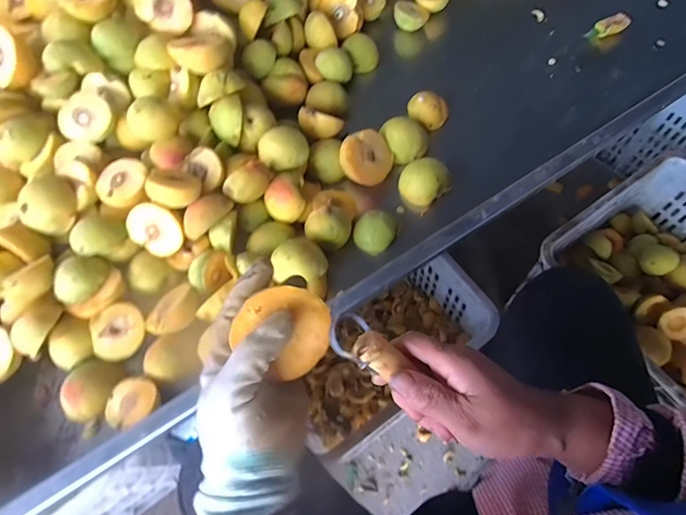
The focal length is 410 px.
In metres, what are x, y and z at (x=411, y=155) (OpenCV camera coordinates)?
(0.100, -0.145, 0.585)

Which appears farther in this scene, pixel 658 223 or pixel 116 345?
pixel 658 223

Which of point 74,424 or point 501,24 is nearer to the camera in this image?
point 74,424

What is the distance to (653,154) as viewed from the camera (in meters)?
0.909

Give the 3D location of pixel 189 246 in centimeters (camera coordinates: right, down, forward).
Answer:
(-18.8, -1.3, 52.9)

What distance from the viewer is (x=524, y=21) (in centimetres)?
73.3

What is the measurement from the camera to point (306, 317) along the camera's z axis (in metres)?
0.288

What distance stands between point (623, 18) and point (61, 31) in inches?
33.76

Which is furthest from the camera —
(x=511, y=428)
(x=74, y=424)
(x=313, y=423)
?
(x=313, y=423)

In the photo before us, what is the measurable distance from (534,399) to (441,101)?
0.474 m

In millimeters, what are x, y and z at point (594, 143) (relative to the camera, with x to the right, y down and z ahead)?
(329, -149, 515)

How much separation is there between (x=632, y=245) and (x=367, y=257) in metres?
0.606

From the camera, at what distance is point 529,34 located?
723 mm

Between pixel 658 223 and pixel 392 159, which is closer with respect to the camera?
pixel 392 159

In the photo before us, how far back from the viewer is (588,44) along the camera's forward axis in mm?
684

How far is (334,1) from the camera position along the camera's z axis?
2.304 ft

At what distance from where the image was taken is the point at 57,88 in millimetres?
573

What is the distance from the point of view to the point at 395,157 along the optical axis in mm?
584

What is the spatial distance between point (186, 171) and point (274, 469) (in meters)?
0.393

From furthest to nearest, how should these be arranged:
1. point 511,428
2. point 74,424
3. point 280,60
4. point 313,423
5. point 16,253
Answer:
point 313,423 → point 280,60 → point 16,253 → point 74,424 → point 511,428

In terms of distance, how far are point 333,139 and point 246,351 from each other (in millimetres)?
419

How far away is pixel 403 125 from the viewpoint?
0.581 meters
